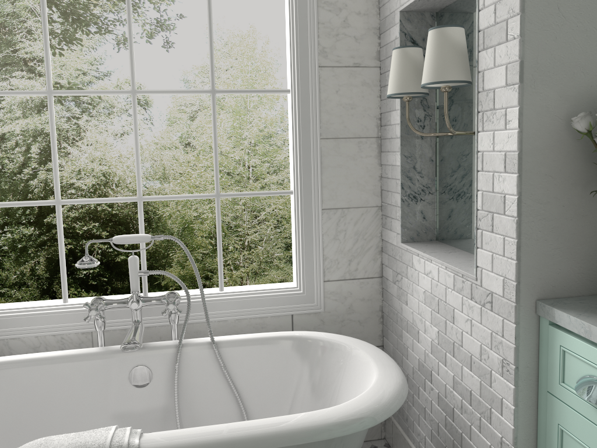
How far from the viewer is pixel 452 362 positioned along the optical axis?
204cm

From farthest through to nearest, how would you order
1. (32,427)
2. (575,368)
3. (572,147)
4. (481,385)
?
(32,427) > (481,385) > (572,147) > (575,368)

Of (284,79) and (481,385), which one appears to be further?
(284,79)

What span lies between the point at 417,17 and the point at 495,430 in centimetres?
176

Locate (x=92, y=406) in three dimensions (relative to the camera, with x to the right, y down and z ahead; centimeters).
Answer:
(-91, 90, 227)

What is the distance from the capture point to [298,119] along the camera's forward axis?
104 inches

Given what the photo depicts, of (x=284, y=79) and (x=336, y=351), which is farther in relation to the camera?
(x=284, y=79)

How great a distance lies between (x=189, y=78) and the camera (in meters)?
7.42

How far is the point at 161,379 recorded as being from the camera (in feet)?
7.64

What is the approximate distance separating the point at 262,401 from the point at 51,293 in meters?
6.01

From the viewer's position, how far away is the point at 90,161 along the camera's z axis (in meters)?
7.29

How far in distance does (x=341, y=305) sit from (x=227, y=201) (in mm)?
5113

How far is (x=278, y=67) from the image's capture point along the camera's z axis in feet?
25.1

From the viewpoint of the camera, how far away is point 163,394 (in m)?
2.32

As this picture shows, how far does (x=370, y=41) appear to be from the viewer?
267 centimetres

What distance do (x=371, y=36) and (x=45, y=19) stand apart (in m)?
1.58

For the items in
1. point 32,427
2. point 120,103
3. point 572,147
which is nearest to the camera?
point 572,147

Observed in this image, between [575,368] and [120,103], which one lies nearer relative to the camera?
[575,368]

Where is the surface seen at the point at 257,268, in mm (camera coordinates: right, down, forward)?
(-626, 1010, 7868)

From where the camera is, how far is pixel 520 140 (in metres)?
1.55

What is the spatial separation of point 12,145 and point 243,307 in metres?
5.87

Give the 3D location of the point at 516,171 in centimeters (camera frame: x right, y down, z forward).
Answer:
(66, -9, 156)

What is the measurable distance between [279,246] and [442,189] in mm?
5578
